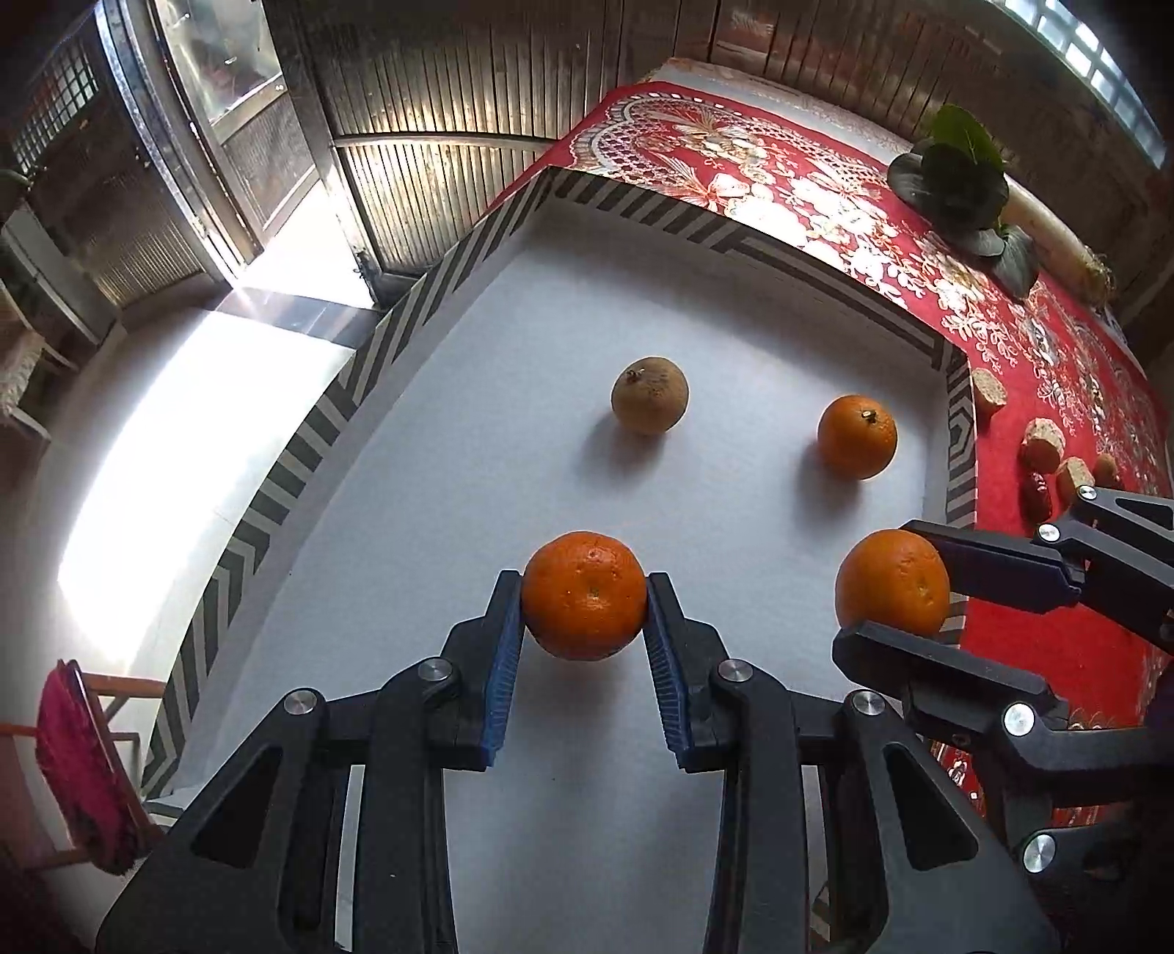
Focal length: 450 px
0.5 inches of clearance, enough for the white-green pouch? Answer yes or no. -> There isn't a white-green pouch in this view.
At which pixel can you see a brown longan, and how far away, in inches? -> 651,395, 5.7 inches
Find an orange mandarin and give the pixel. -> 583,594
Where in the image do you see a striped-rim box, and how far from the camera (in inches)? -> 293,454, 4.9 inches
